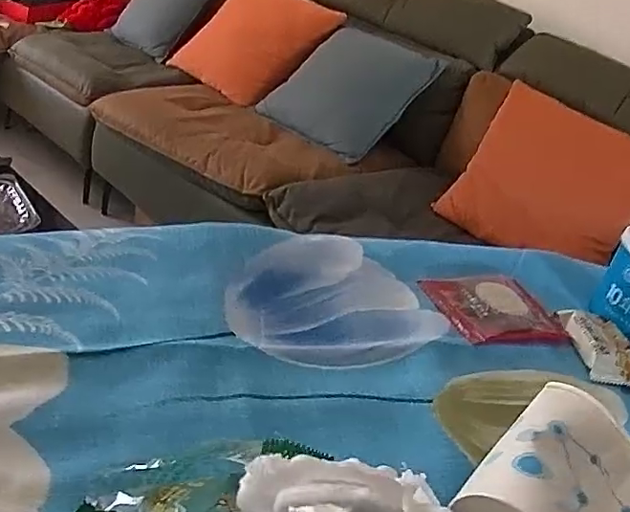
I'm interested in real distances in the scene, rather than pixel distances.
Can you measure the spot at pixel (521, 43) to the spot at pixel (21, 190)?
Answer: around 132 cm
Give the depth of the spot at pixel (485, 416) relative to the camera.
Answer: around 26 cm
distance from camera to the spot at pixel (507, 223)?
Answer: around 127 cm
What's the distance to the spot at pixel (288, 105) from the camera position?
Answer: around 158 cm
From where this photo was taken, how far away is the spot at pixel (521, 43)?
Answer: around 154 cm
